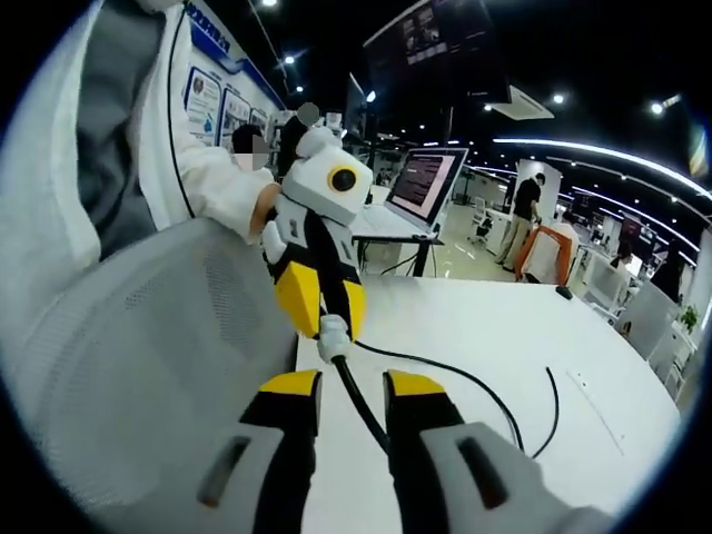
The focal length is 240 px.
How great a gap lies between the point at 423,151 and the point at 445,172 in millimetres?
187

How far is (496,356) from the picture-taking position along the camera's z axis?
0.39 m

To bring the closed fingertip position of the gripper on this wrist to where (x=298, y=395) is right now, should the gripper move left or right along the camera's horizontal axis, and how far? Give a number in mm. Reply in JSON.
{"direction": "left", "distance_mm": 27}

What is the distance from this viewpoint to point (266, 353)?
0.988ft

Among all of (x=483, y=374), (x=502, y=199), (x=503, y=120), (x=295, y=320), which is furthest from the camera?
(x=502, y=199)

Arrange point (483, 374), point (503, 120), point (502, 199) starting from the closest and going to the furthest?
point (483, 374), point (503, 120), point (502, 199)

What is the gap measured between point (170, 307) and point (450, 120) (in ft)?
2.54

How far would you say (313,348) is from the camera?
379mm

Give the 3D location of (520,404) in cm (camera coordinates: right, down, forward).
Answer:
(28.0, 23.4, 27.6)

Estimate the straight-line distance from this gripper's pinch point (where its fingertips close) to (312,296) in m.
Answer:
0.06

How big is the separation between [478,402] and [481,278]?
8.992 ft

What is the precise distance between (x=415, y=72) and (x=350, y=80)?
0.80 meters

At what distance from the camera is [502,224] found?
3420mm

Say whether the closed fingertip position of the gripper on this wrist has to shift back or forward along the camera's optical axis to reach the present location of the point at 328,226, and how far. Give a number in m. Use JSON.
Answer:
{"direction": "forward", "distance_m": 0.091}

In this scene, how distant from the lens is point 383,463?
8.04 inches

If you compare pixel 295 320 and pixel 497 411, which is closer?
pixel 295 320

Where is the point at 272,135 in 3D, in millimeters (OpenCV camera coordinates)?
(-1639, -2575, 3818)

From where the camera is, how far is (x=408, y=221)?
2.213 ft

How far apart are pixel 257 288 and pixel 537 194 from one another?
3618 mm

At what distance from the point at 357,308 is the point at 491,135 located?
225.53 inches

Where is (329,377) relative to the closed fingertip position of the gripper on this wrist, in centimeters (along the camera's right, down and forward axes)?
(-4.4, 10.5, 20.1)

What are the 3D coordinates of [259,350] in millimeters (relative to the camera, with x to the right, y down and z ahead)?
(-133, 114, 288)

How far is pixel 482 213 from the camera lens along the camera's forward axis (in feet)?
13.12

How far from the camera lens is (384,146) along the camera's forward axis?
14.749 feet

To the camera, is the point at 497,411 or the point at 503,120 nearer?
the point at 497,411

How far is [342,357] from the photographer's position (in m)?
0.12

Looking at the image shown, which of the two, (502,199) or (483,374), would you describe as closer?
(483,374)
